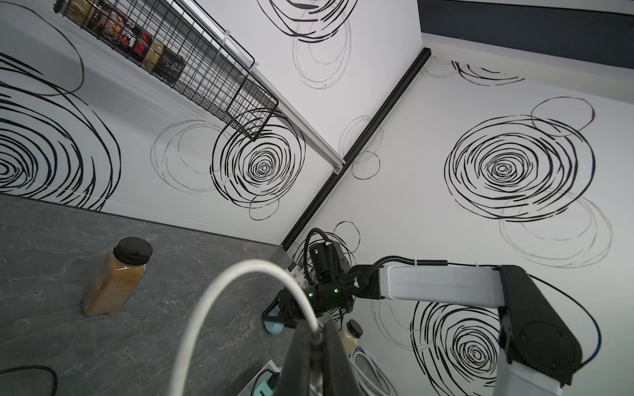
Question: What is the depth value of the surface at (279, 254)?
Answer: 85.6cm.

Question: whats closer to the camera the surface at (168, 348) or the surface at (272, 13)
Answer: The surface at (168, 348).

Question: which of the surface at (99, 289) and the surface at (149, 89) does the camera see from farther away
Answer: The surface at (149, 89).

Question: What's the z-distance of the surface at (293, 375) from the camera?
Answer: 6.4cm.

Question: Looking at this photo, what's the depth of the surface at (329, 136)?
Answer: 80.8cm.

